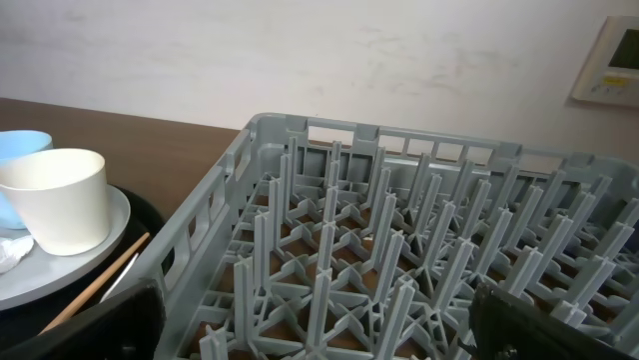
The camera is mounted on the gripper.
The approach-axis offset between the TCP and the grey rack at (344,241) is 8.7 inches.
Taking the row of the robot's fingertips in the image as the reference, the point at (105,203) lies above it.
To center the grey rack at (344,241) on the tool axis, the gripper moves 1.2 inches to the right and 5.4 inches down.
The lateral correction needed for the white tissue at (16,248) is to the left.
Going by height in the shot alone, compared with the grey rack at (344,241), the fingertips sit lower.
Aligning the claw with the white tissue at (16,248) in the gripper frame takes 11.6 inches to the left and 4.8 inches down.
